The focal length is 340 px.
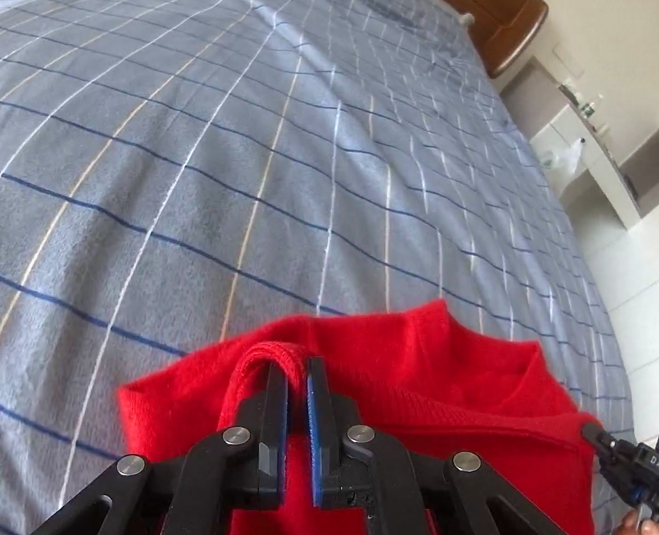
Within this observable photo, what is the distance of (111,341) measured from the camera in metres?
0.117

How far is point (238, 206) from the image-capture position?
0.188m

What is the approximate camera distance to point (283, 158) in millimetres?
231

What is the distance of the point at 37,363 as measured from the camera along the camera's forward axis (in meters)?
0.094

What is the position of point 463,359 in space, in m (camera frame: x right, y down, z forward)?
(0.093, 0.062, 0.217)

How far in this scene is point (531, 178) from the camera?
61.8 centimetres

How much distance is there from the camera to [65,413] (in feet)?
0.303

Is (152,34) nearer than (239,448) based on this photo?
No

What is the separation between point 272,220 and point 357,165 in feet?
0.369

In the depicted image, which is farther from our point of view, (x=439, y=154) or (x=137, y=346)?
(x=439, y=154)

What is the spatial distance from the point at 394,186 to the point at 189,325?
20.4 centimetres

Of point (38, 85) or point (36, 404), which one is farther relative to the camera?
point (38, 85)

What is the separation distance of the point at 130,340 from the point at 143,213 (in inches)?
2.63

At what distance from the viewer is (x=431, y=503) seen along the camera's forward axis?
64 millimetres

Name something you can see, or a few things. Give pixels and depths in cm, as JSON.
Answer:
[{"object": "small red knitted sweater", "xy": [437, 382], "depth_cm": 18.9}, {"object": "grey-blue checked cover", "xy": [187, 161], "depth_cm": 18.4}]

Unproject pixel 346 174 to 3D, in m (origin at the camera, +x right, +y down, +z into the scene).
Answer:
(0.014, -0.073, 0.260)

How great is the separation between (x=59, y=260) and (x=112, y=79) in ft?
0.523

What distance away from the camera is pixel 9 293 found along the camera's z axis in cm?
9.8
